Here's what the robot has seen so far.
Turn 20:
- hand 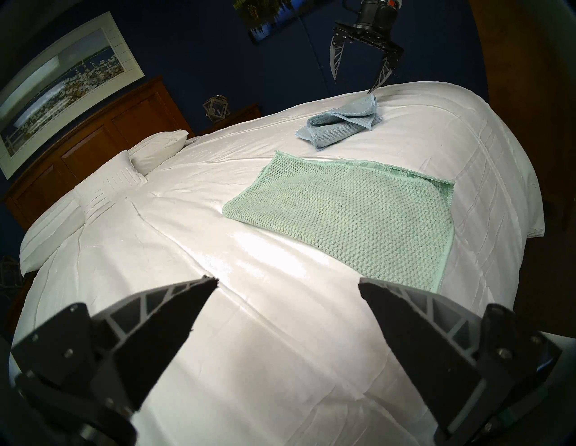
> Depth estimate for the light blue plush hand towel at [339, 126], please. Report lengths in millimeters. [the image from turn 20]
364 mm.
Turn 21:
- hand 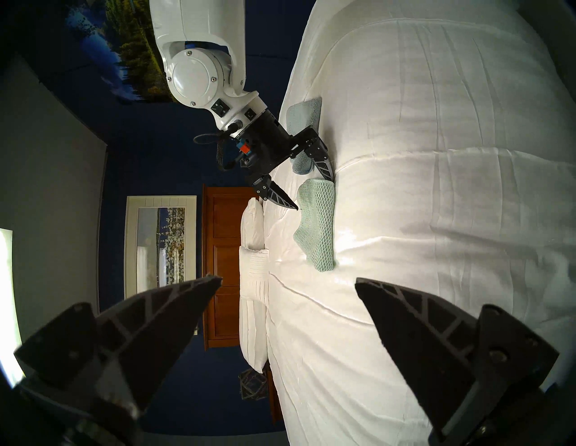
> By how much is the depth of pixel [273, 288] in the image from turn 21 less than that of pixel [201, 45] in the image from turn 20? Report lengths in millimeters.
687 mm.
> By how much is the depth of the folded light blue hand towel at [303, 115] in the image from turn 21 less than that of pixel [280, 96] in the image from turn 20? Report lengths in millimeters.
1213 mm.
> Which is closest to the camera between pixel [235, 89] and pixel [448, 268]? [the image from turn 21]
Pixel [448, 268].
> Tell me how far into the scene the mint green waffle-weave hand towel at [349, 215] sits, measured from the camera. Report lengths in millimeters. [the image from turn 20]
222 mm.
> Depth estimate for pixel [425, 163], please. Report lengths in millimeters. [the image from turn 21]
232 mm.
